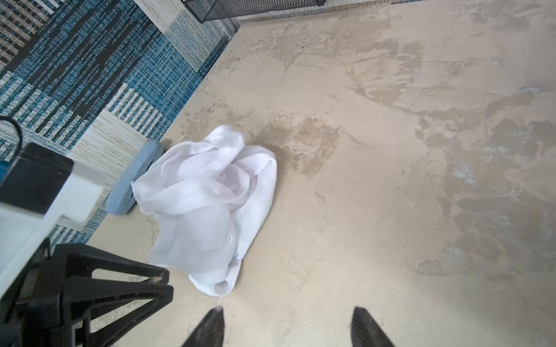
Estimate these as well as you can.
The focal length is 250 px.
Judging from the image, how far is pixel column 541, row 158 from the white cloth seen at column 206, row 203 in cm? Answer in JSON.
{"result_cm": 31.9}
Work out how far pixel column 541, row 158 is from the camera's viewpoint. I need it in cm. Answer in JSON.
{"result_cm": 20.3}
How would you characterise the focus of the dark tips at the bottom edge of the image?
The dark tips at the bottom edge appear blurred and out of focus.
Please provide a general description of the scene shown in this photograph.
A crumpled white cloth lies on a beige surface with a mottled, stone-like pattern, next to a rounded blue-grey object. A black gripper and part of a white and black device appear at the left, while two further dark tips protrude from the bottom edge. A patterned textile in blue, white and dark tones is visible at the upper left, and part of a black mesh item is visible at the top.
